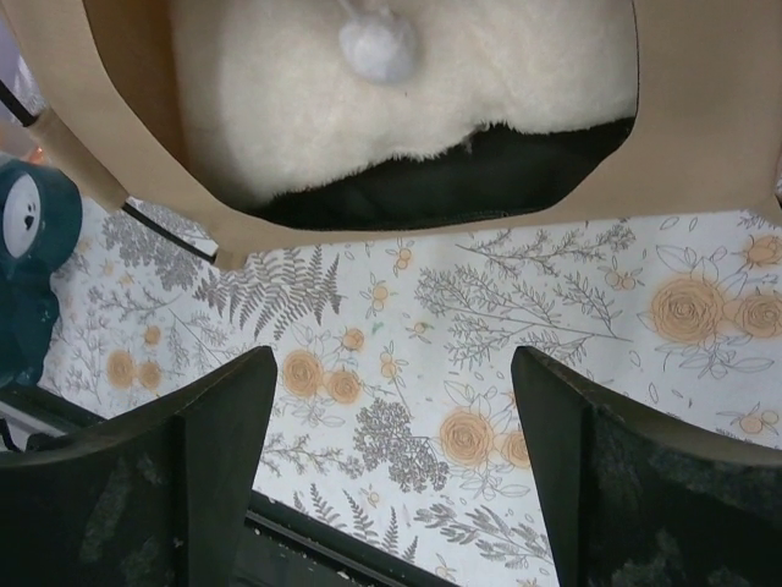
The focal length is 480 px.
| fingertip proximity winner the white pom-pom at pixel (380, 45) vs the white fluffy cushion at pixel (515, 86) | The white pom-pom. |
